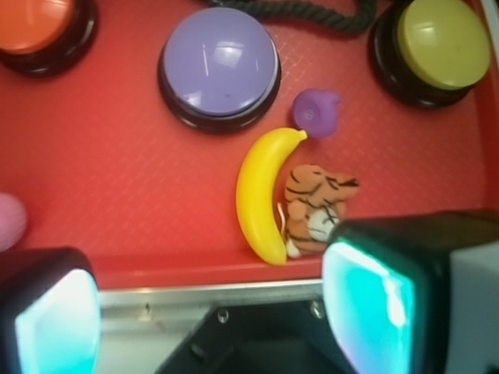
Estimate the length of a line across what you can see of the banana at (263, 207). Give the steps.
True size ≈ 8.2 cm
Edge pixels: (256, 252), (277, 128)
Size in pixels = √((277 - 256)² + (252 - 128)²) = 126 px
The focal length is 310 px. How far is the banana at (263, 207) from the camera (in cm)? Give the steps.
Distance from the camera = focal length · true size / size in pixels = 310 · 8.2 / 126 = 20.2 cm
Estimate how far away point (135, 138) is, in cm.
22.1
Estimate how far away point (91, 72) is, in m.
0.23
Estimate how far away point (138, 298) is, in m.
0.20
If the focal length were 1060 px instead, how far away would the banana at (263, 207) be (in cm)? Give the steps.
Distance from the camera = focal length · true size / size in pixels = 1060 · 8.2 / 126 = 69.0 cm
